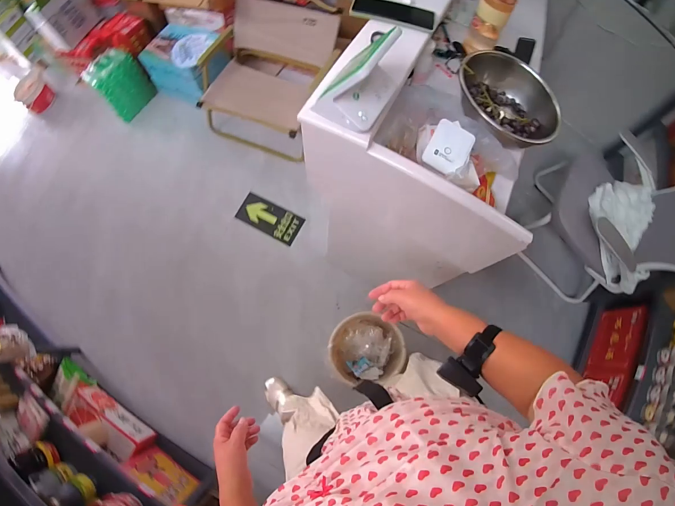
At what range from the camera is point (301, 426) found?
2.602 feet

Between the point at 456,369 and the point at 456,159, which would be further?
the point at 456,159

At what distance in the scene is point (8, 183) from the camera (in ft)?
4.232

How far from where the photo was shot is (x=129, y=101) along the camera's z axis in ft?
4.334

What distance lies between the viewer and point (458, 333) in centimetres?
46.4

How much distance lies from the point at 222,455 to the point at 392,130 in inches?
24.78

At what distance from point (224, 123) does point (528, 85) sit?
1.274 meters

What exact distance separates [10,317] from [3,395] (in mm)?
718

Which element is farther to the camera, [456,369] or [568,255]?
[568,255]

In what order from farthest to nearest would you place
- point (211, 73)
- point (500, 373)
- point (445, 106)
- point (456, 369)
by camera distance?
1. point (211, 73)
2. point (445, 106)
3. point (456, 369)
4. point (500, 373)

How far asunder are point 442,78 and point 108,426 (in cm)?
145.2

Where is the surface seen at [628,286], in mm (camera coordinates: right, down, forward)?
(922, 78, 803)

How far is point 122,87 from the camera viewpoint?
1252 mm

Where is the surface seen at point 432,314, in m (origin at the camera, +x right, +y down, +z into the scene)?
(0.139, 0.087, 0.488)

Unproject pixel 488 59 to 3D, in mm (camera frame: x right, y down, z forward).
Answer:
(330, -415, 611)

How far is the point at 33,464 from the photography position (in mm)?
557

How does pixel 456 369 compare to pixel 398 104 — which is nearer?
pixel 456 369

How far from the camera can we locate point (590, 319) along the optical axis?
1.248 m

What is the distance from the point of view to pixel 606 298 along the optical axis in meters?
1.131

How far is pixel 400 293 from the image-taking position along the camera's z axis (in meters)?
0.532

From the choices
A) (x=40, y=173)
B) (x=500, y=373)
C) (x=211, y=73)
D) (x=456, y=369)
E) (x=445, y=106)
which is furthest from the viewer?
(x=40, y=173)

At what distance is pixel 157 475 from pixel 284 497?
961 mm

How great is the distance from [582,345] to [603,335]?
0.127 metres
